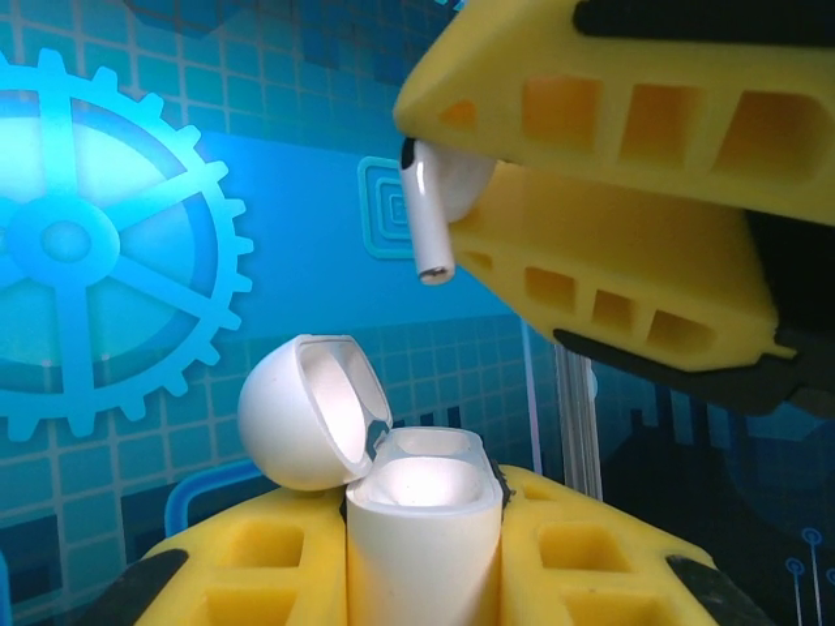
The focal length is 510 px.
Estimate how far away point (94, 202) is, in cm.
39.3
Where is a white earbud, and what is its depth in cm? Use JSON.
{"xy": [445, 179], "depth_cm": 8.2}
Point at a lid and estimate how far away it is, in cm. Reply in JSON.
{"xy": [294, 437], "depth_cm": 6.5}
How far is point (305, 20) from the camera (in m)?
0.526
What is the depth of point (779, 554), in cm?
57.5
